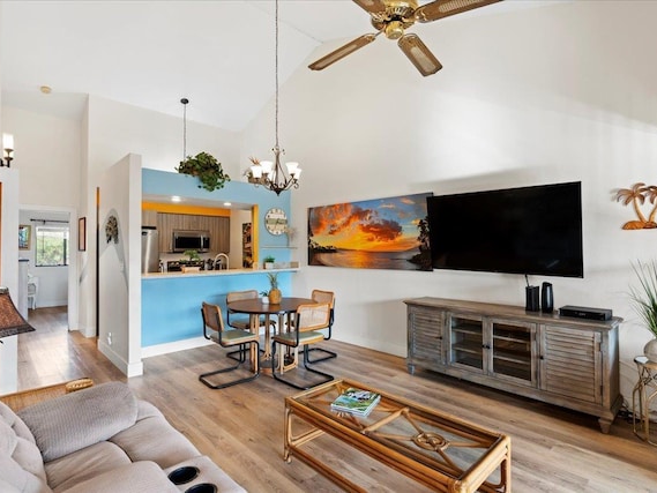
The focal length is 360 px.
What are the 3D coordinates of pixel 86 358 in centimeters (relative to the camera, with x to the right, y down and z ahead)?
(-316, 146, 473)

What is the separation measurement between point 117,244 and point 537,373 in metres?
4.71

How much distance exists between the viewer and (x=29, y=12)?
428 centimetres

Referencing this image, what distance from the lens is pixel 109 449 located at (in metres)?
1.71

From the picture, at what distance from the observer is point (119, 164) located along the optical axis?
4.39 metres

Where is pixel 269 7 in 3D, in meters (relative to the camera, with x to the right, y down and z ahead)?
(-0.79, -3.22, 4.85)

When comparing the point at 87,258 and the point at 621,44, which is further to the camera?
the point at 87,258

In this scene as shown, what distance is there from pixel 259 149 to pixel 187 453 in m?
6.08

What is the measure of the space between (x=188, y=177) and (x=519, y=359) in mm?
4604

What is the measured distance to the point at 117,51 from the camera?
5053 millimetres

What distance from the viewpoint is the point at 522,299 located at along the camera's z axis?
12.0 ft

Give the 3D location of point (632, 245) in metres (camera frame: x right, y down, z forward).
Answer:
(2.60, -0.01, 3.05)

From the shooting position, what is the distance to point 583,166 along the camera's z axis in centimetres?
329

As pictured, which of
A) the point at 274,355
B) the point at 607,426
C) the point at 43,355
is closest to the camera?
the point at 607,426

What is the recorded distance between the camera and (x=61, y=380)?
4002mm

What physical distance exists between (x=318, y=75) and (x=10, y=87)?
452 cm

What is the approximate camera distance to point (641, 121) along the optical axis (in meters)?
2.99

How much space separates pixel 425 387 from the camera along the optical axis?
3.66 metres

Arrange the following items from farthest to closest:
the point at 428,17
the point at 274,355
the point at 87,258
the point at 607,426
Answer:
1. the point at 87,258
2. the point at 274,355
3. the point at 607,426
4. the point at 428,17

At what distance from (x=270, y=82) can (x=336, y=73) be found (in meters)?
1.50

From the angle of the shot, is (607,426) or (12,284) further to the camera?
(12,284)

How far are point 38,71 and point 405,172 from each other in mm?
5280
